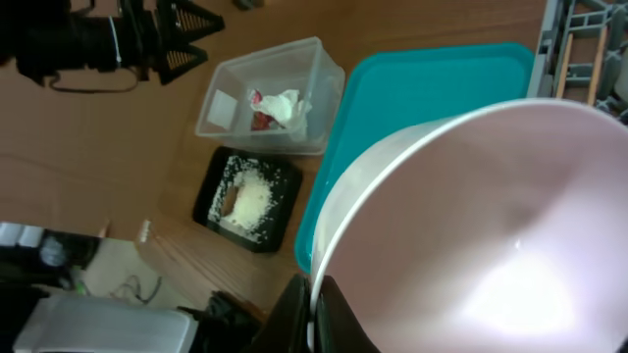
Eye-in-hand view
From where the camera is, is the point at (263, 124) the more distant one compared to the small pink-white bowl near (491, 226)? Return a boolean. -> true
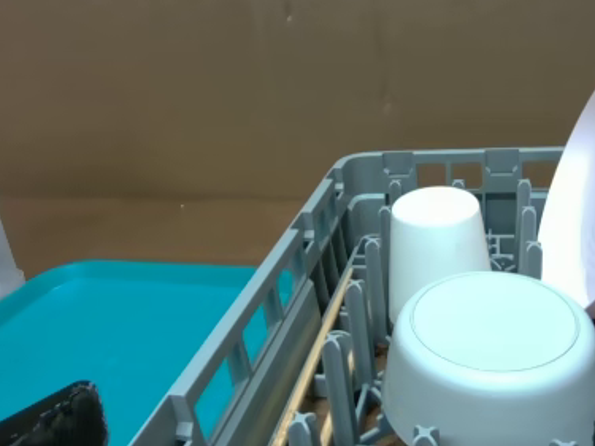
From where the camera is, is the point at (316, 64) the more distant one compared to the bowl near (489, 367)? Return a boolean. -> true
